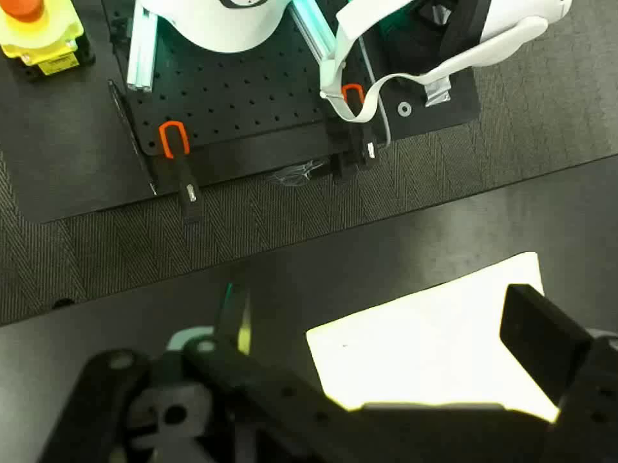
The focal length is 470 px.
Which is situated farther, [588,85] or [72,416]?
[588,85]

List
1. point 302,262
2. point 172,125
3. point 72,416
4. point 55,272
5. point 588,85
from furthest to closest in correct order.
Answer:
point 588,85 → point 55,272 → point 302,262 → point 172,125 → point 72,416

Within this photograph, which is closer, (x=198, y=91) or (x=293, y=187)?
(x=198, y=91)

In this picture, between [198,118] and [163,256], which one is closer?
[198,118]

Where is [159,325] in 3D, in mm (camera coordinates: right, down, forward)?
(-182, 114, 568)

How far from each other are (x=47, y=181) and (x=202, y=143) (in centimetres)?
18.1

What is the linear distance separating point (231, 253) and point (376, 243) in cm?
80.3

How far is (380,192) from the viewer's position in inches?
58.06

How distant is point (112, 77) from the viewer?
54.5 centimetres

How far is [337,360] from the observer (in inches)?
24.62

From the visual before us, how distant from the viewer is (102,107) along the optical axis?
0.543 m

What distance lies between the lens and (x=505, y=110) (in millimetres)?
1547

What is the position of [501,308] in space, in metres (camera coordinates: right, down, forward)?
(0.272, 0.111, 0.684)

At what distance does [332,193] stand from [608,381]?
1.351m

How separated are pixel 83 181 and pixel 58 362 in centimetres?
21.4

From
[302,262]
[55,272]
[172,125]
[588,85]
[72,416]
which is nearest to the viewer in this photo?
[72,416]

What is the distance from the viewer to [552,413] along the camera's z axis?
0.705m

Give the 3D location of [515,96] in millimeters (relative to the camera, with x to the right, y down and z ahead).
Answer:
(663, -434, 1553)

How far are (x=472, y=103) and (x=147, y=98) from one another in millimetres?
427

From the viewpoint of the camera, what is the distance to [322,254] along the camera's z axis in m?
0.622

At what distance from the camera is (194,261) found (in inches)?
53.15

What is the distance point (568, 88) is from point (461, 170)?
46.2 cm

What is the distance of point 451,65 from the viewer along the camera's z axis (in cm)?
47.7
